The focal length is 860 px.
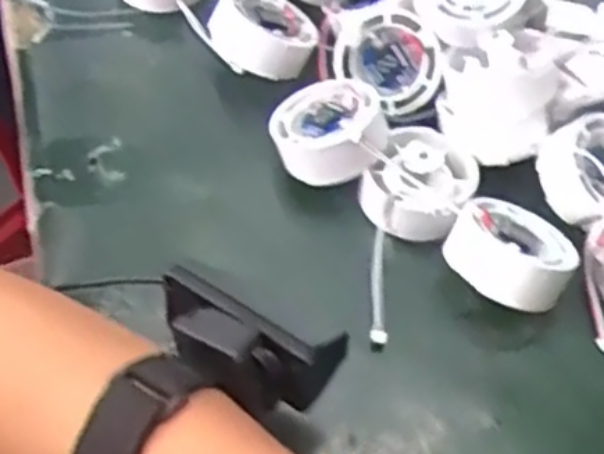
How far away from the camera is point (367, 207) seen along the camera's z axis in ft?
1.376

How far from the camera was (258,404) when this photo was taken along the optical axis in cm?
31.3

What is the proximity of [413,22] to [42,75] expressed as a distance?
20.9 cm

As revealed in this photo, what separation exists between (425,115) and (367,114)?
2.38 inches

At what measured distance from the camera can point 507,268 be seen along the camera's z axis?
370 millimetres

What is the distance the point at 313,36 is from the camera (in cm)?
47.6

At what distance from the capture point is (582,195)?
0.427m

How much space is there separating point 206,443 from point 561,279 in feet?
0.598

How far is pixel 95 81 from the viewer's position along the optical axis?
0.498m

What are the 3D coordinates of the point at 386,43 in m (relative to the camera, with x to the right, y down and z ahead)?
(0.044, -0.095, 0.445)

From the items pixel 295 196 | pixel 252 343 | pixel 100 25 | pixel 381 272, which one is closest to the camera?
pixel 252 343

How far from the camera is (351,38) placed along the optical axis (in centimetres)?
45.2

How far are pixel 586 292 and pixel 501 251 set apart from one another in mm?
58

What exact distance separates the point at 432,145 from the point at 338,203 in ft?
0.183

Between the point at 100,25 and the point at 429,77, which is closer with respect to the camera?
the point at 429,77

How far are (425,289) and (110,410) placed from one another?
6.68 inches

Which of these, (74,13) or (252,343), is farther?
(74,13)

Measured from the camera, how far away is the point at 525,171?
1.413ft

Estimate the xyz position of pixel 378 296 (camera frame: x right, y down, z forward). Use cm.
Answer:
(3.5, 3.1, 39.3)

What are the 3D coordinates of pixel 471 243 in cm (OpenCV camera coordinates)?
(7.5, 0.7, 38.3)

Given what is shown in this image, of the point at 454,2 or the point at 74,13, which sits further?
the point at 74,13

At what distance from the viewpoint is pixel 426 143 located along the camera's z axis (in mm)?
430

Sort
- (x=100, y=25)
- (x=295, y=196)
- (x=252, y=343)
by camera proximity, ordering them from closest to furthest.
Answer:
(x=252, y=343) < (x=295, y=196) < (x=100, y=25)
